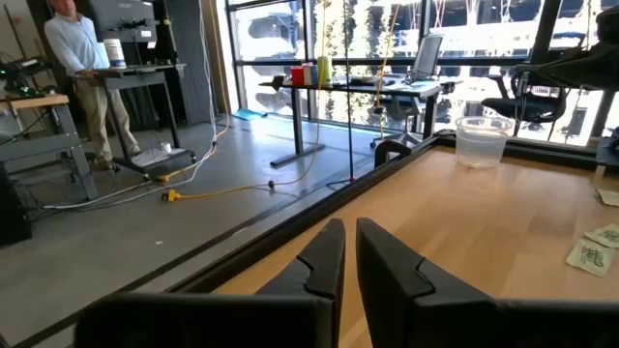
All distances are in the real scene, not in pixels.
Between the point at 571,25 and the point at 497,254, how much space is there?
2.702 metres

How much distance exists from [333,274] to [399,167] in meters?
0.615

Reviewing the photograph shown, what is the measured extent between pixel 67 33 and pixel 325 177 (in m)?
2.247

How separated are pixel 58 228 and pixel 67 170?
0.796 metres

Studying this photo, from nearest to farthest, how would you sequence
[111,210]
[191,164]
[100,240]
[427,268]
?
[427,268] → [100,240] → [111,210] → [191,164]

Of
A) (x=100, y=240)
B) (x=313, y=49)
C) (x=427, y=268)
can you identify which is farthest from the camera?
(x=313, y=49)

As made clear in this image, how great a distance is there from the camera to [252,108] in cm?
475.6

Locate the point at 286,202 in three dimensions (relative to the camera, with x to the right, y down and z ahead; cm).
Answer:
(-18.5, 18.6, 228.7)

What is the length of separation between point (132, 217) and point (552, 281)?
2.423m

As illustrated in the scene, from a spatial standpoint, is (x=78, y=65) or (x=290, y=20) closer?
(x=78, y=65)

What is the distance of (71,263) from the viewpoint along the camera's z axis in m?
1.746

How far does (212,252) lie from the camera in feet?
5.780

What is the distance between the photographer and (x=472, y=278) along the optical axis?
345mm

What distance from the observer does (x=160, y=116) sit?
377.8 cm

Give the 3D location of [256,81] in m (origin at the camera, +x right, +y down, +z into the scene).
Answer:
(-0.804, -1.386, 4.546)

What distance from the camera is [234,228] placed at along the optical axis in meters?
1.992

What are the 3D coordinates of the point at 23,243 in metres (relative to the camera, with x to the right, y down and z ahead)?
(-1.823, 0.418, 1.960)

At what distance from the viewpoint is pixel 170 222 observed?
82.70 inches

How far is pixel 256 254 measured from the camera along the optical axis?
398 mm

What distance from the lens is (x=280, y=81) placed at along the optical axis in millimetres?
2564

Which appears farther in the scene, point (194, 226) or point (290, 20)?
point (290, 20)

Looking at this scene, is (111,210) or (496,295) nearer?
(496,295)

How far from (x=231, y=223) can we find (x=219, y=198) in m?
0.414
